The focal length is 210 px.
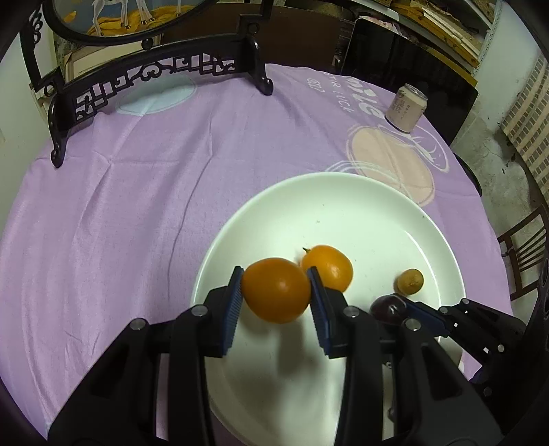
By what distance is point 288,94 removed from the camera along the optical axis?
12.64 inches

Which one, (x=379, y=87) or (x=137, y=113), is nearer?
(x=137, y=113)

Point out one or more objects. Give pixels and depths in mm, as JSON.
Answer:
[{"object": "bench", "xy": [136, 205], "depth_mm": 176}]

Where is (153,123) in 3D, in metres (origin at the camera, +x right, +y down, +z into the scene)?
(-0.173, -0.135, 0.244)

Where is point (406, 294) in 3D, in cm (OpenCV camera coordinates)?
(12.2, 7.1, 15.8)

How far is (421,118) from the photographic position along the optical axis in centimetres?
39.9

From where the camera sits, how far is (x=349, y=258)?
17.8cm

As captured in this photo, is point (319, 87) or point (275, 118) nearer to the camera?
point (275, 118)

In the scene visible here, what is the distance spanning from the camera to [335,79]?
1.327 ft

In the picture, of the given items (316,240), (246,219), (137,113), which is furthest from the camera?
(137,113)

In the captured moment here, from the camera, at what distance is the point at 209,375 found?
101mm

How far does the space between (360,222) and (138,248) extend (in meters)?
0.208

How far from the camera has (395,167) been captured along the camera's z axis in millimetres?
264

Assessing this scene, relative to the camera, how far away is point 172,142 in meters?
0.227

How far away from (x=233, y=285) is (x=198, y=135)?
20.6cm

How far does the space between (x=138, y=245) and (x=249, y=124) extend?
0.203 m

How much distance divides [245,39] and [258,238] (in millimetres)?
340

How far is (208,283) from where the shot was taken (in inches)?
4.90
